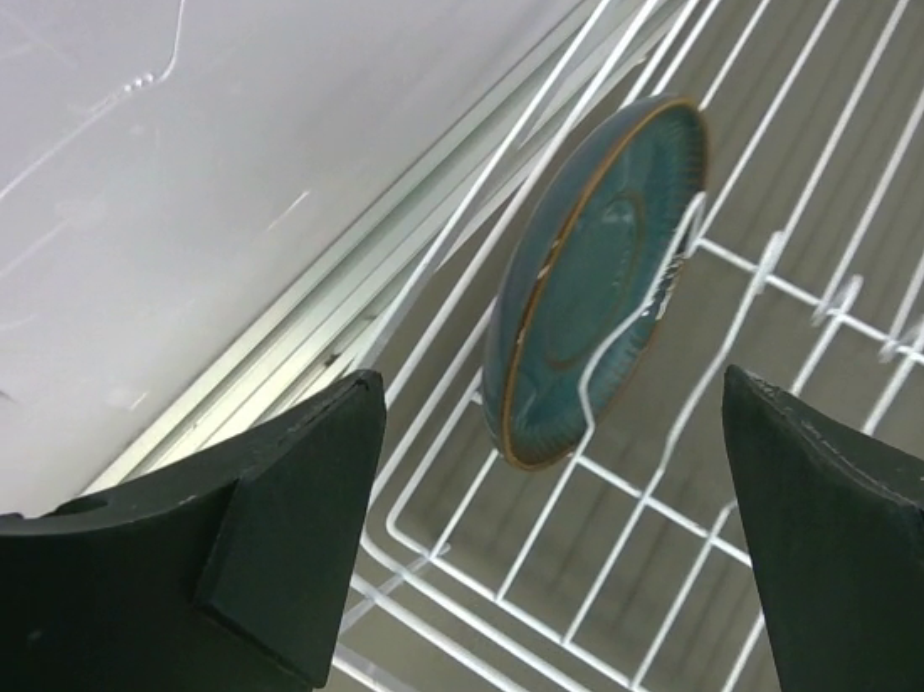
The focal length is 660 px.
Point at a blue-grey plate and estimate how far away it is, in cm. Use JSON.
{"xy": [588, 257], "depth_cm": 22.3}
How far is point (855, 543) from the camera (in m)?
0.082
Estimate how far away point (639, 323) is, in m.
0.286
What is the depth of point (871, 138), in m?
0.322
